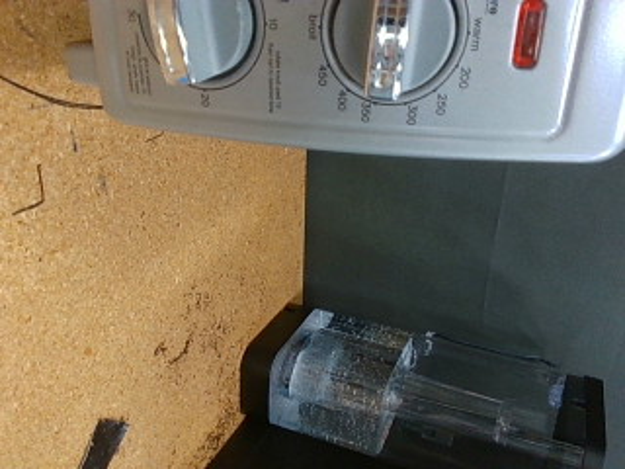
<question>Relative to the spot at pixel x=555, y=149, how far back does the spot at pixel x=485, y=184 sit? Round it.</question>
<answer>Approximately 0.35 meters.</answer>
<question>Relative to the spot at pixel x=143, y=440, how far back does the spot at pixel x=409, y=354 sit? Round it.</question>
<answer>Approximately 0.17 meters.</answer>
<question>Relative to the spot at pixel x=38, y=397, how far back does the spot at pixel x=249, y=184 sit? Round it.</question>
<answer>Approximately 0.18 meters.</answer>
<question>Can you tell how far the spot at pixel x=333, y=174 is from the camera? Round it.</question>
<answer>Approximately 0.59 meters.</answer>
